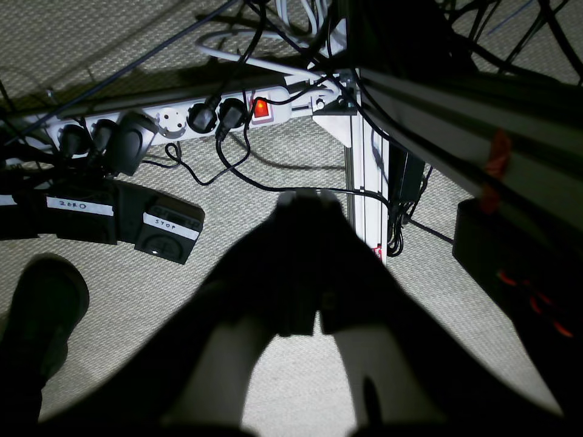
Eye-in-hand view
<question>So how far away from us is the power strip at pixel (175, 122) in this picture?</question>
<answer>18.2 inches</answer>
<question>How far would I have to move to get from the point at (235, 104) to the power strip at pixel (175, 122) in a straight line?</question>
<answer>3.5 inches</answer>
<question>What is the depth value of the point at (282, 74)?</question>
<answer>17.1 inches</answer>
<question>What's the depth of the point at (109, 149) in this frame?</question>
<answer>17.8 inches</answer>
<question>How far into the scene is the point at (190, 112), counting from the camera?</question>
<answer>17.7 inches</answer>
